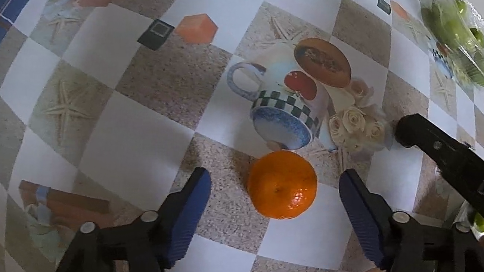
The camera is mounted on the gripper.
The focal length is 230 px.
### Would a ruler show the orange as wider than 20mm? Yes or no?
Yes.

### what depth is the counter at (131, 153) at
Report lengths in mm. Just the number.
124

